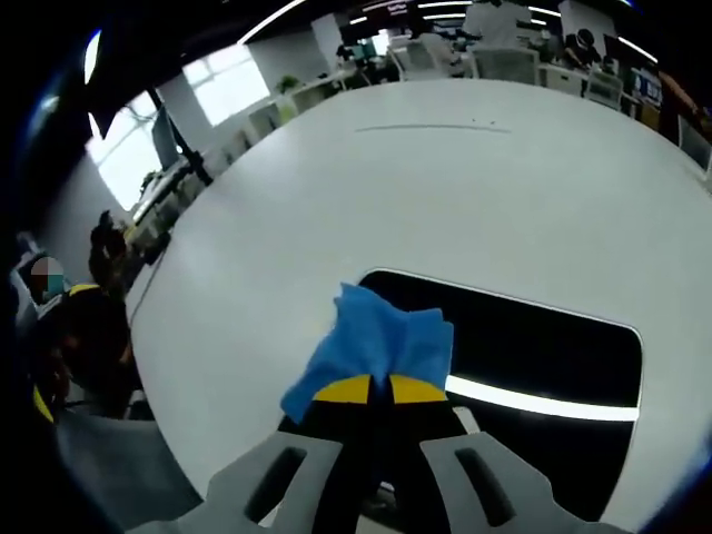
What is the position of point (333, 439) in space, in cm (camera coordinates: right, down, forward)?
(-1.2, 5.4, 6.1)

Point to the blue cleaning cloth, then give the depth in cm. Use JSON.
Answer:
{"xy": [373, 343], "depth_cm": 11.7}

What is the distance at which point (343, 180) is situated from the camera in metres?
0.29

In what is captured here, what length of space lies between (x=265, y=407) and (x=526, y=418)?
0.566 ft

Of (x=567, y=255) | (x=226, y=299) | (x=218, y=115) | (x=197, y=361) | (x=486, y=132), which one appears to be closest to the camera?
(x=567, y=255)

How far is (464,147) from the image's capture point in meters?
0.27

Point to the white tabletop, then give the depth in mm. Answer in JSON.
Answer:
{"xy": [424, 190], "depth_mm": 231}

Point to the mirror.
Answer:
[534, 366]

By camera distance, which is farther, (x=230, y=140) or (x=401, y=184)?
(x=230, y=140)

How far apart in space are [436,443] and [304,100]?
4118 mm

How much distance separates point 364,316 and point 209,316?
19.8 centimetres

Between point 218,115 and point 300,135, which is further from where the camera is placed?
point 218,115

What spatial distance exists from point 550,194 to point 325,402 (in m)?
0.26

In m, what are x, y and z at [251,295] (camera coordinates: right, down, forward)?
(-0.116, 0.023, 0.212)

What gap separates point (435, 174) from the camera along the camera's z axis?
24.4 centimetres

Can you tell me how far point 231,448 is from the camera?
12.3 centimetres

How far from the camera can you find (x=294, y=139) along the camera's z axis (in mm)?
520

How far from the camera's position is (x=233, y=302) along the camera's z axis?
0.710 feet

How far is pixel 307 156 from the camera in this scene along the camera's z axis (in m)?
0.40

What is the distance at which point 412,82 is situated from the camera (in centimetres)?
68.4
